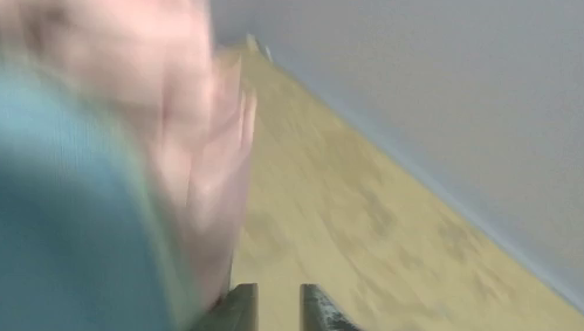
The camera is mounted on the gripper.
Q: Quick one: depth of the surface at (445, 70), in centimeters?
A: 64.8 cm.
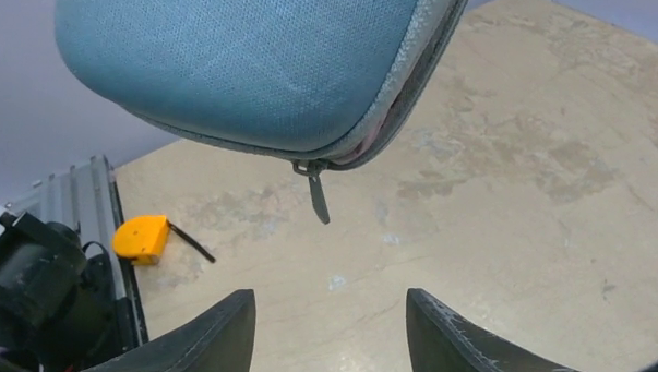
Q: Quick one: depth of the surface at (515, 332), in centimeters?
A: 38.3 cm.
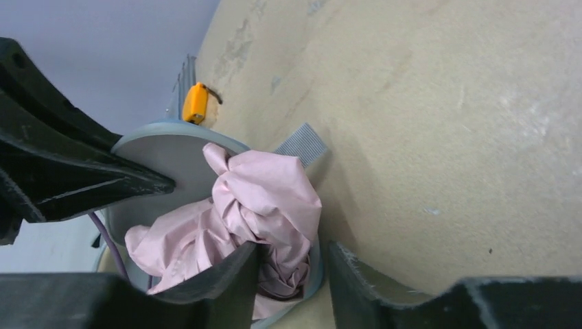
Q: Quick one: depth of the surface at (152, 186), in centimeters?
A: 20.3 cm.
